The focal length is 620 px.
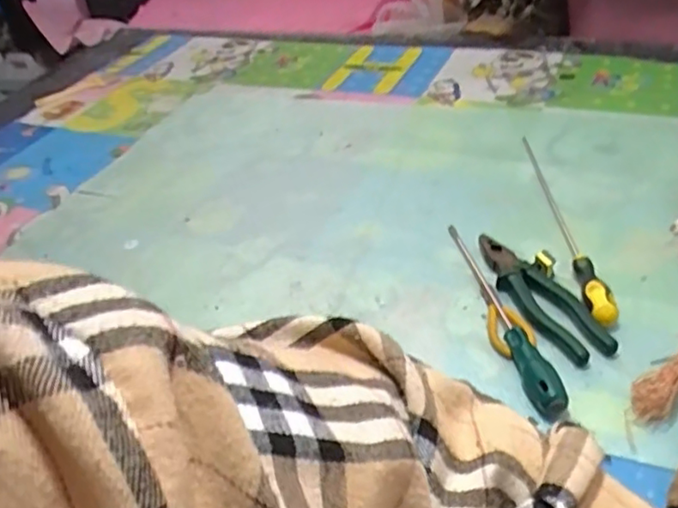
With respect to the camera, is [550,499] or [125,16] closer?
[550,499]

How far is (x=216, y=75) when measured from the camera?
125.7 centimetres

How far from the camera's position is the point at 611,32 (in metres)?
1.21

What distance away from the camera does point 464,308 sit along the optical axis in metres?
0.65

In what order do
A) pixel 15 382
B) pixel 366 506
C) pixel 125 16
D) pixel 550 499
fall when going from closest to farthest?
pixel 15 382, pixel 366 506, pixel 550 499, pixel 125 16

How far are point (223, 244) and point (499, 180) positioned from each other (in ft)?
1.24

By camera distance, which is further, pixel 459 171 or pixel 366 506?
pixel 459 171

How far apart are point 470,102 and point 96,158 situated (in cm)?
62.2

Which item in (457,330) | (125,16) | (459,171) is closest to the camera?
(457,330)

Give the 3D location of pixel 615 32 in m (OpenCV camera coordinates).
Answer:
(0.540, -0.433, 1.208)

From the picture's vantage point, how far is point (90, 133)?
1.04 metres

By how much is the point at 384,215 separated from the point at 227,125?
40.8cm

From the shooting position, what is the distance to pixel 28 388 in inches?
4.94

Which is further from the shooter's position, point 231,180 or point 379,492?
point 231,180

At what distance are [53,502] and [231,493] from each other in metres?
0.04

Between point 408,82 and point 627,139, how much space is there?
0.42 metres

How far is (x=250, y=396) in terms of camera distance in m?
0.18

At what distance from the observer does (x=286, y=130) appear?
1015mm

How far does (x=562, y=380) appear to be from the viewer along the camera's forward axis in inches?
21.65

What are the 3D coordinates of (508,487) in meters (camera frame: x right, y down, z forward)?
(0.065, 0.089, 0.236)

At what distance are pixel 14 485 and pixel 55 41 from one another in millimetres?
1493

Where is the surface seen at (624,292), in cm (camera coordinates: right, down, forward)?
(29.9, 4.0, 64.9)

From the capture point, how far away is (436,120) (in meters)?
0.98
